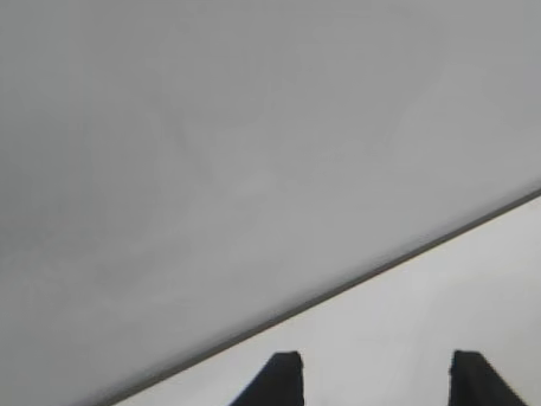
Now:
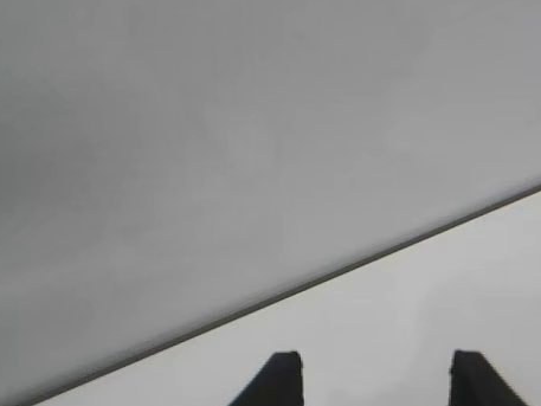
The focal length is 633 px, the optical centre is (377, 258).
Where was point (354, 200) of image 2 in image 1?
[358, 208]
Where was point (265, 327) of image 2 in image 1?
[270, 349]
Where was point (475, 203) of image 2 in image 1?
[485, 205]
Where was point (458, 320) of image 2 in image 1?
[476, 330]
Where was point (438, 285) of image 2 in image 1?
[452, 294]
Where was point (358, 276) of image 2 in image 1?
[366, 289]
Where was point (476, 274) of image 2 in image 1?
[492, 280]
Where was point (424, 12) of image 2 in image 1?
out of view
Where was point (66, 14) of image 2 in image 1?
out of view
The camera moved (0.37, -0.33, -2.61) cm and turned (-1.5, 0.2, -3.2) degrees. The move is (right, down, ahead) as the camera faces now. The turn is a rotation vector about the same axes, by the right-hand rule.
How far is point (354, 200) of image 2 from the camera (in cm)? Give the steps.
In image 1: (358, 208)
Lens distortion: small
Without the rotation = (358, 208) rotated by (1.5, -0.2, 3.2) degrees = (359, 190)
Parallax in y = 190 - 200 = -10 px
Pixels from centre = 190 - 258 = -68 px
Depth = (focal length × move down - pixels from centre × move ahead) / parallax = (633 × (-0.33) - (-68) × (-2.61)) / (-10) = (-208.89 - 177.48) / (-10) = -386.37 / (-10) = 38.6 cm
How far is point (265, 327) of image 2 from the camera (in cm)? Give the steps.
In image 1: (270, 349)
Lens distortion: small
Without the rotation = (270, 349) rotated by (1.5, -0.2, 3.2) degrees = (264, 326)
Parallax in x = 264 - 265 = -1 px, too small to triangulate
Depth ≈ 38.6 cm
